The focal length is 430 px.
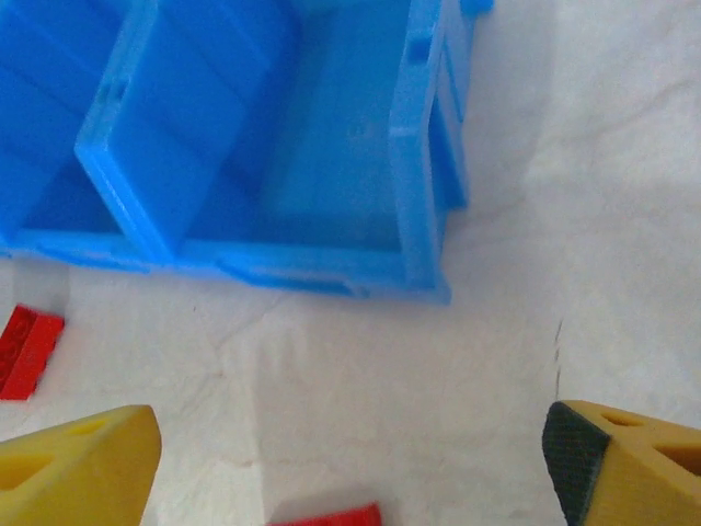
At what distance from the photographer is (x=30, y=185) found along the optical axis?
0.308 meters

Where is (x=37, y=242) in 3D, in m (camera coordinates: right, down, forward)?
(-0.208, -0.015, 0.288)

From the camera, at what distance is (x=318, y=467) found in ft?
0.732

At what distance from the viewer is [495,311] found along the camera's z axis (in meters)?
0.214

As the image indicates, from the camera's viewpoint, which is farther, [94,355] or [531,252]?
[94,355]

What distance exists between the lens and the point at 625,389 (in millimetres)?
184

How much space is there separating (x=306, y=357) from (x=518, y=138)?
0.171 m

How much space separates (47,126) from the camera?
1.039 feet

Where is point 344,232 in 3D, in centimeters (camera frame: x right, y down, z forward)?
(-0.1, -1.9, 26.1)

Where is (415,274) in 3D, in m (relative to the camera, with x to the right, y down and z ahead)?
(0.029, 0.004, 0.179)

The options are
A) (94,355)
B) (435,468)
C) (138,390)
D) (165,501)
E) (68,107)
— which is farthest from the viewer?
(68,107)

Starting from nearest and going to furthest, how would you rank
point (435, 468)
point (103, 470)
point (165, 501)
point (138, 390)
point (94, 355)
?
1. point (103, 470)
2. point (435, 468)
3. point (165, 501)
4. point (138, 390)
5. point (94, 355)

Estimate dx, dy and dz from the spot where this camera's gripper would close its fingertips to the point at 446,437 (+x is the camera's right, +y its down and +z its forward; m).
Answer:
(0.047, 0.048, 0.112)

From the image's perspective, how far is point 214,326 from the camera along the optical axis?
27.6 cm

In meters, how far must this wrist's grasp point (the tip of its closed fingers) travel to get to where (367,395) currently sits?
0.137

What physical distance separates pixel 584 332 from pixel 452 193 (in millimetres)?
91

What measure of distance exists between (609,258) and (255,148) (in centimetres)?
21.4

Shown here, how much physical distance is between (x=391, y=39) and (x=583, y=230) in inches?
7.17

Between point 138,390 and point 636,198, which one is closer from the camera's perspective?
point 636,198

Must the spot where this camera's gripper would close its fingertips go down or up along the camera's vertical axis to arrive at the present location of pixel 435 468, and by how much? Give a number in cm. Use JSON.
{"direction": "down", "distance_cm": 6.1}

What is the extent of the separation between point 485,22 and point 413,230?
0.620ft

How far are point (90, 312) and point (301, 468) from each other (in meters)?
0.208

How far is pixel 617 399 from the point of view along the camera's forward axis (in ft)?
0.604

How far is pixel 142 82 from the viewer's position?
0.674 feet

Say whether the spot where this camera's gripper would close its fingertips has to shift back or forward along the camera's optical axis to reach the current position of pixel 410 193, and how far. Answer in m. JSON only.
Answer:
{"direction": "forward", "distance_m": 0.058}

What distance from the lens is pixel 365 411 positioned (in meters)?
0.223

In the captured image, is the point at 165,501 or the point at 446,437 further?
the point at 165,501
